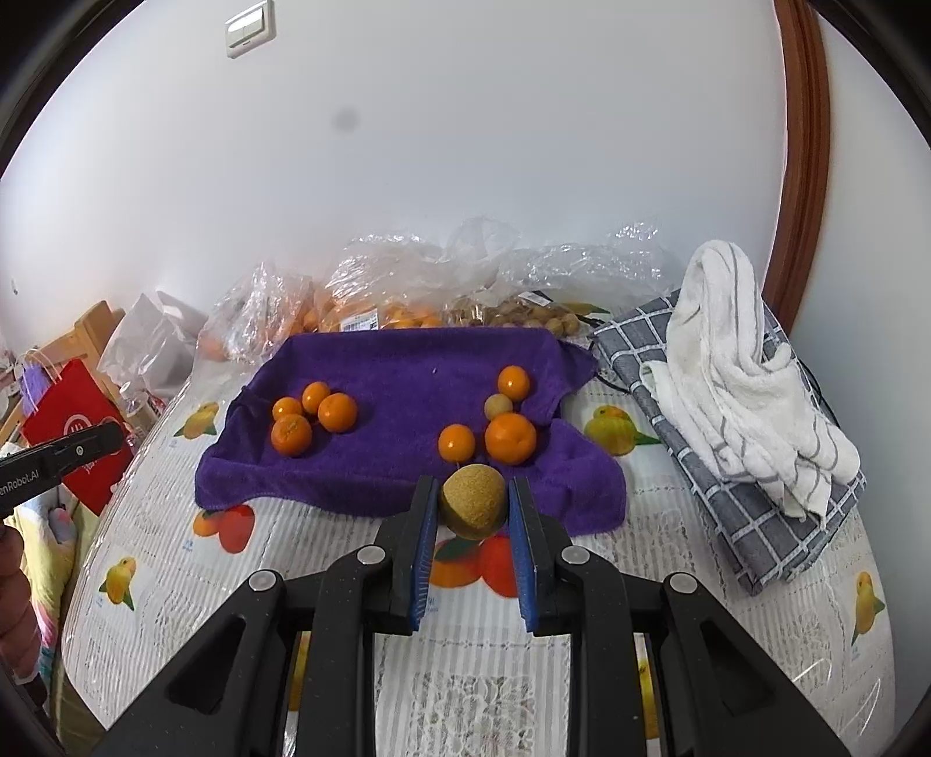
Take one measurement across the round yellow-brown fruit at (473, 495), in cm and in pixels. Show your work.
Actual span ≈ 2.6 cm
Edge pixels: (473, 464), (473, 540)
Span in pixels = 540 - 464 = 76 px
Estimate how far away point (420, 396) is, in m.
0.367
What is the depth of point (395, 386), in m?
0.380
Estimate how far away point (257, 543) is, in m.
0.253
